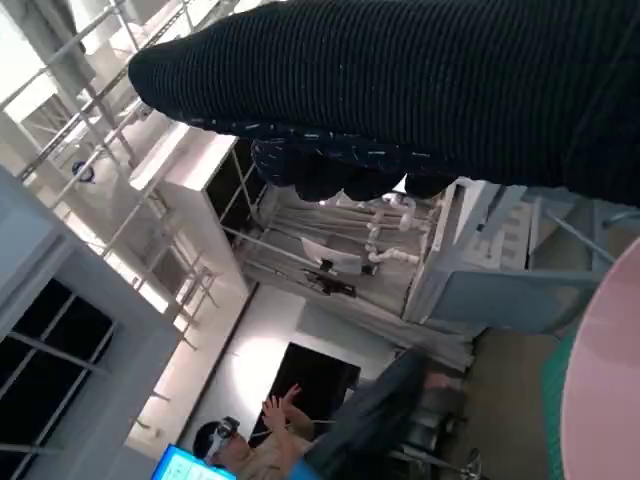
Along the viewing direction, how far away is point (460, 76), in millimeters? Approx. 68 millimeters.
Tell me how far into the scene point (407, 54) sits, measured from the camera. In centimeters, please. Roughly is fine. Approx. 7 centimeters.
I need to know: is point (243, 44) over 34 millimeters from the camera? Yep.
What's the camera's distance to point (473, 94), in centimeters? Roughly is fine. Approx. 7 centimeters.
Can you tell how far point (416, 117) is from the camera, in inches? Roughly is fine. Approx. 3 inches.
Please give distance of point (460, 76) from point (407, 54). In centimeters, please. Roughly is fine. Approx. 1 centimeter.
